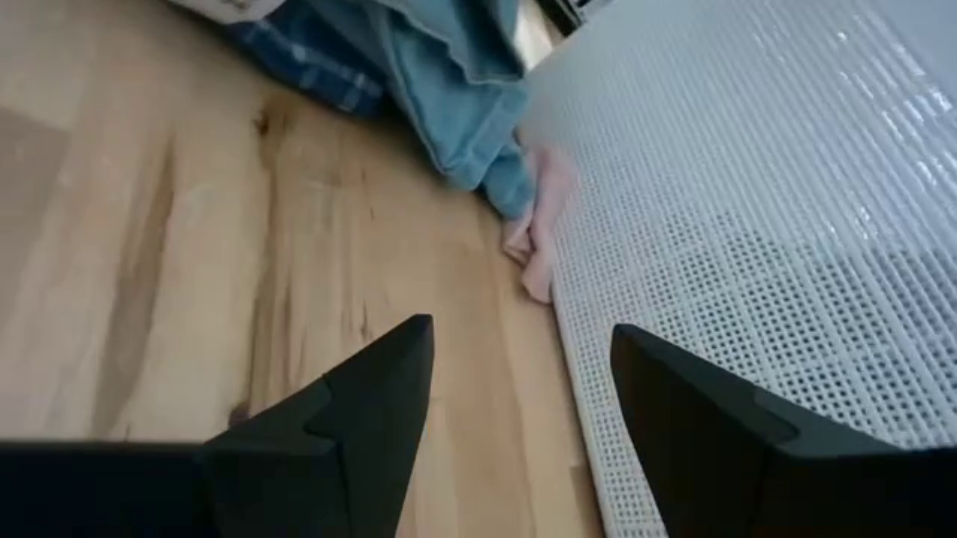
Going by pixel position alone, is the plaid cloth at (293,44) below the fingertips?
No.

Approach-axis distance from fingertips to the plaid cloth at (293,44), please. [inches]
About 4 in along the axis.

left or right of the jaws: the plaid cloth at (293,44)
Left, no doubt.

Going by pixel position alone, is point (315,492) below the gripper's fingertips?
Yes.

